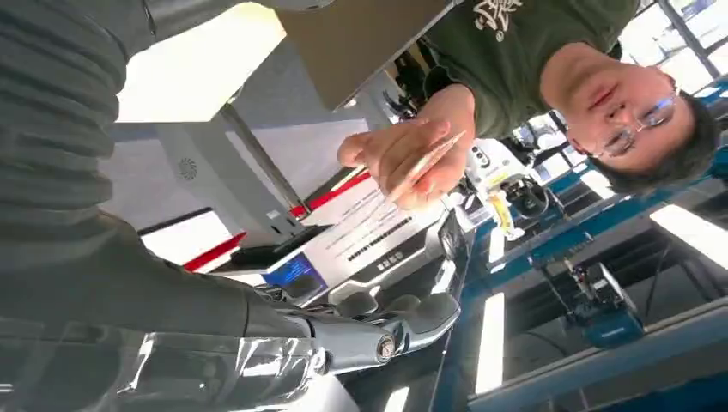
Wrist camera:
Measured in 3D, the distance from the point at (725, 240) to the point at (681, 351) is 0.88 m.
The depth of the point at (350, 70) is 0.30 m.
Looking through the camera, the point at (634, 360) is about 2.02 m away.
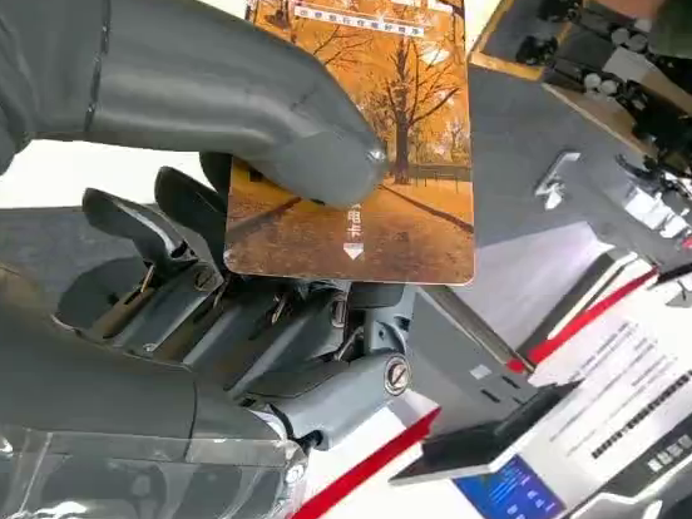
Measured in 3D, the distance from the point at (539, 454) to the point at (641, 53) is 7.82 m.
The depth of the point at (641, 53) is 1.82 m.
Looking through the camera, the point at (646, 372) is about 7.30 m away.
